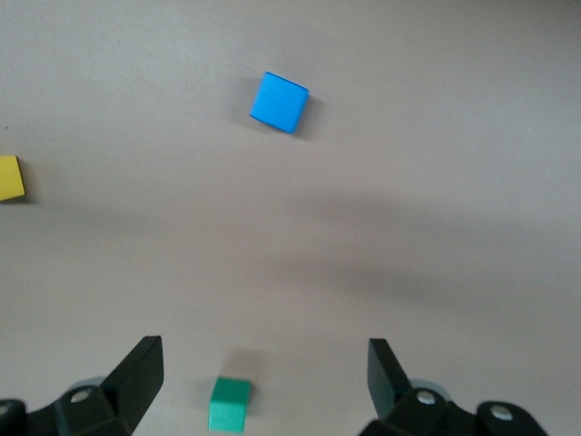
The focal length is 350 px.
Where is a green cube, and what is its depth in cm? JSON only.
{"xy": [231, 403], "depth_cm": 47.2}
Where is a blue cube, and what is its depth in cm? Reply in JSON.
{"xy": [280, 101], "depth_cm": 36.6}
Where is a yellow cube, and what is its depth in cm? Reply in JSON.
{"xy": [8, 178], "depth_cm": 42.2}
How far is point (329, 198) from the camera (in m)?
0.443
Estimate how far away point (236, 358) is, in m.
0.507
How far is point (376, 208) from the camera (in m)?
0.445
